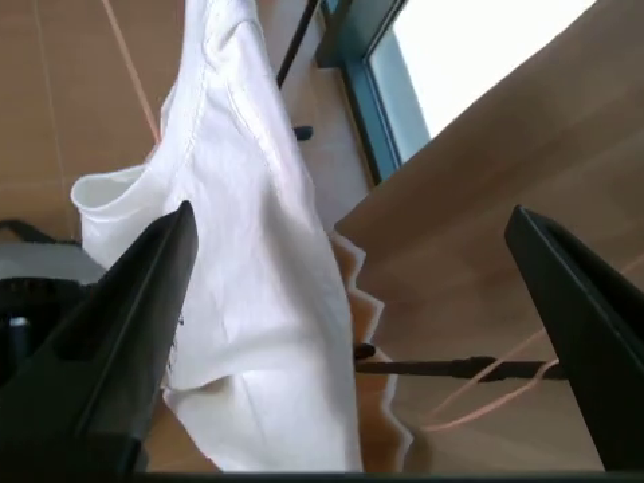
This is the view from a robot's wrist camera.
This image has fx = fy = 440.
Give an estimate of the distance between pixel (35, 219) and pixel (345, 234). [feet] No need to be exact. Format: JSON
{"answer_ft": 3}
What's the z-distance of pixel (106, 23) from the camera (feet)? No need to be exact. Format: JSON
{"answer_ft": 4}
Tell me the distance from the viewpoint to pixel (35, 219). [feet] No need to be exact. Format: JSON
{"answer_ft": 4}
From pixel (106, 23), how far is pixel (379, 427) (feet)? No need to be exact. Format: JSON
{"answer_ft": 5}
